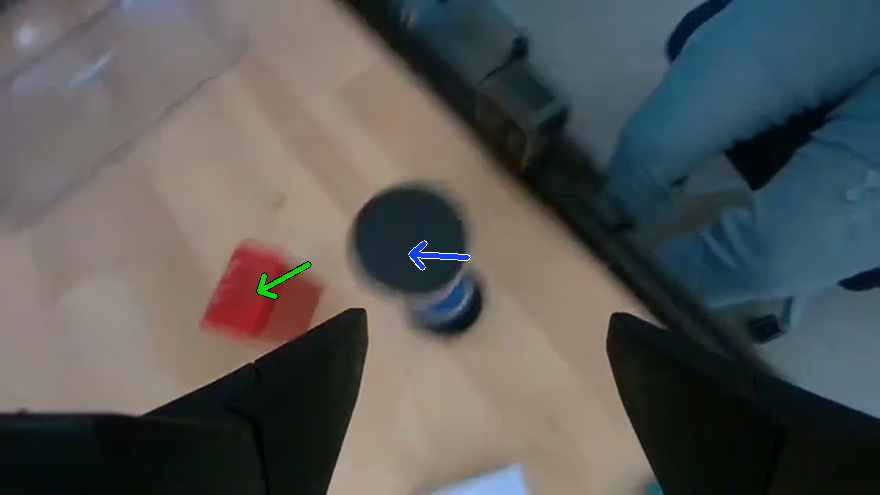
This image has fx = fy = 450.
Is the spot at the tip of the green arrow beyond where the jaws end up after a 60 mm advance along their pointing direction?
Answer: yes
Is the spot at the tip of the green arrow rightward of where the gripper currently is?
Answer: no
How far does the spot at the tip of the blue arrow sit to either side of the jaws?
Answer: 22 mm left
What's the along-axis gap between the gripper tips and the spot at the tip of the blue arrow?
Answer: 57 mm
